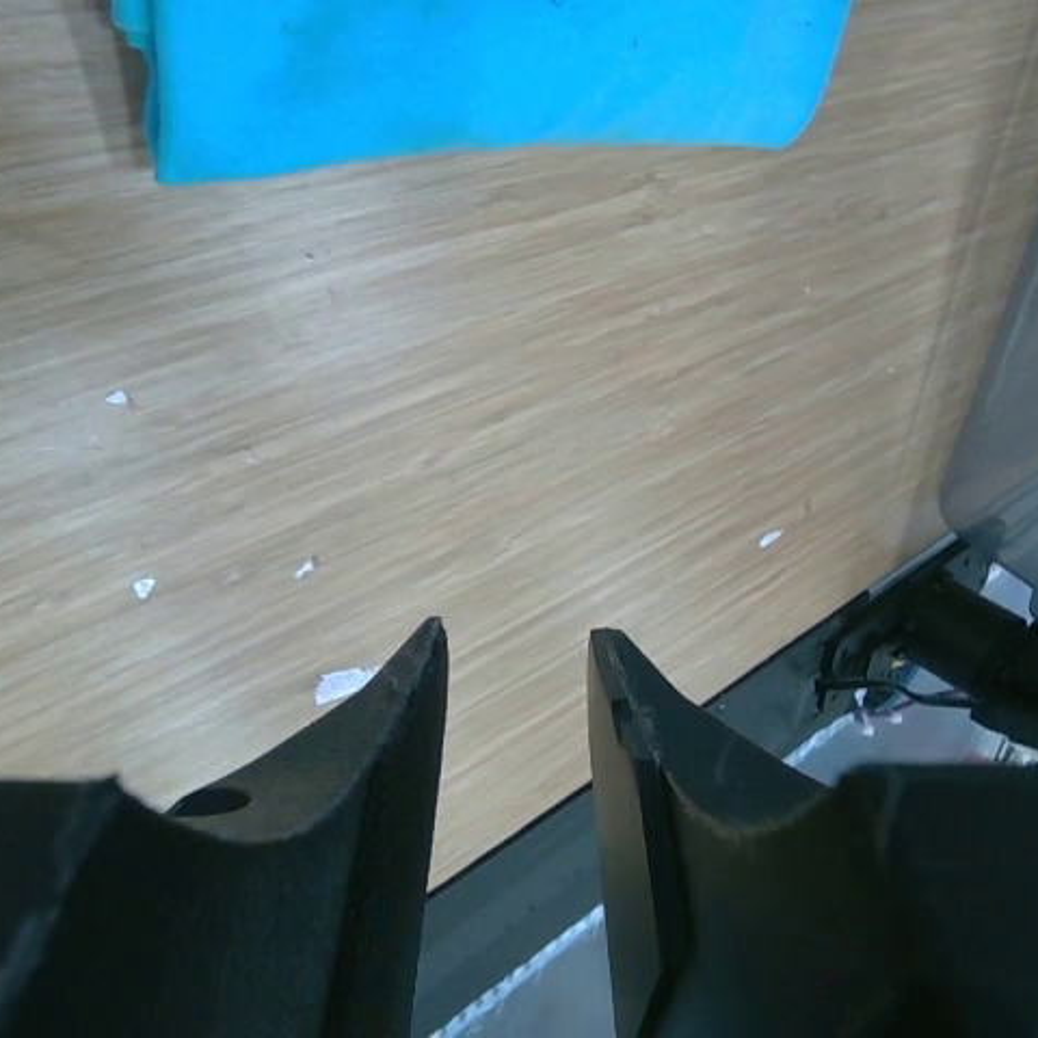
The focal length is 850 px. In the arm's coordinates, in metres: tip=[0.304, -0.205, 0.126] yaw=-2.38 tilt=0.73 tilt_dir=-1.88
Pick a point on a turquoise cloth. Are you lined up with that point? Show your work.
Turquoise cloth: pixel (267, 87)
Where the gripper would land if lowered straight down: (262, 417)
Offset right in the picture: about 0.005 m
Offset up in the picture: about 0.079 m
Picture right, in the arm's axes = (cos(yaw), sin(yaw)) = (cos(-2.38), sin(-2.38)) = (-0.724, -0.690)
Picture up, in the arm's axes = (-sin(yaw), cos(yaw)) = (0.690, -0.724)
Move = offset right * picture right + offset up * picture up = 0.005 * (-0.724, -0.690) + 0.079 * (0.690, -0.724) = (0.051, -0.061) m
Goal = tip + move = (0.304, -0.205) + (0.051, -0.061) = (0.355, -0.266) m
Length of the move = sqrt(0.051^2 + (-0.061)^2) = 0.080 m
Lined up (within 0.02 m)? 0.080 >= 0.02, so no
